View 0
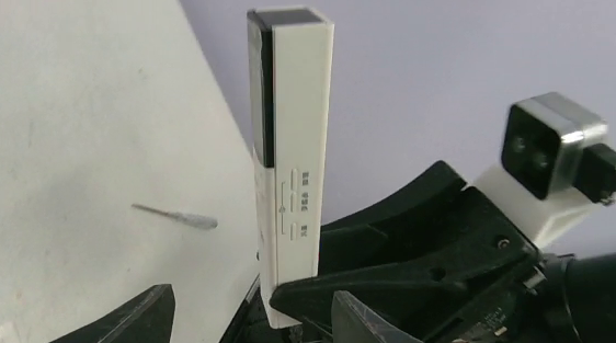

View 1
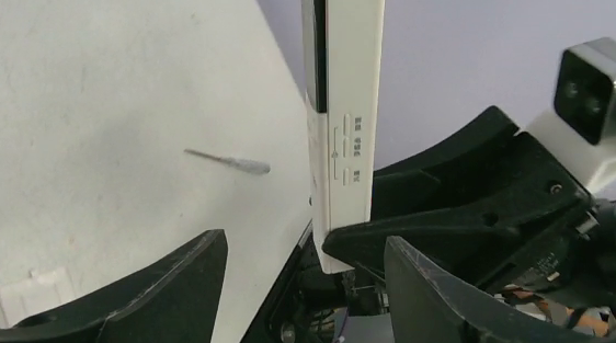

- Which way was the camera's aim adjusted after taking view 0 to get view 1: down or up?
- Down
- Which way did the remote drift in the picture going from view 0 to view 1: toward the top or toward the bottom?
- Toward the top
